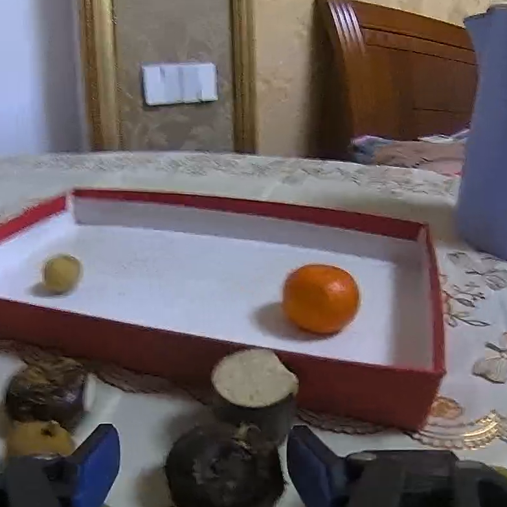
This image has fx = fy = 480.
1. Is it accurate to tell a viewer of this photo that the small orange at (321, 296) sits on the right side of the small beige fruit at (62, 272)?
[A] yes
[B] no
A
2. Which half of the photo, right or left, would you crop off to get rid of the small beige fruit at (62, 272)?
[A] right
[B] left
B
